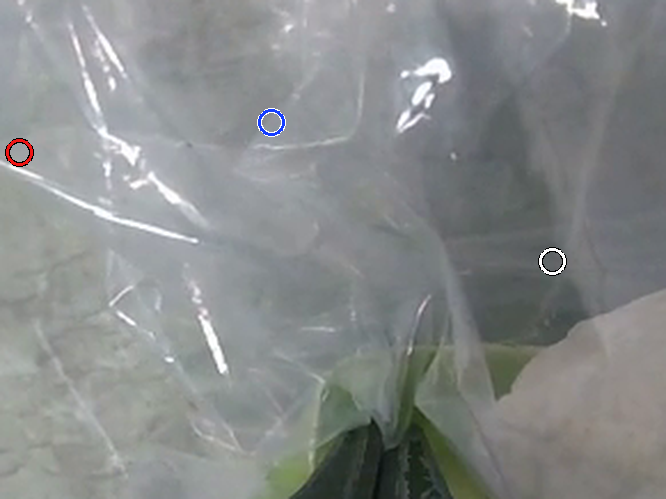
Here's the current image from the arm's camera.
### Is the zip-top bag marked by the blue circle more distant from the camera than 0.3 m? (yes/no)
No

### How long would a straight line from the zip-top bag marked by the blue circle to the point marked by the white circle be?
Estimated: 0.048 m.

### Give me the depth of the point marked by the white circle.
0.138 m, roughly.

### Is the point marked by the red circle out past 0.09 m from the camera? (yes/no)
Yes

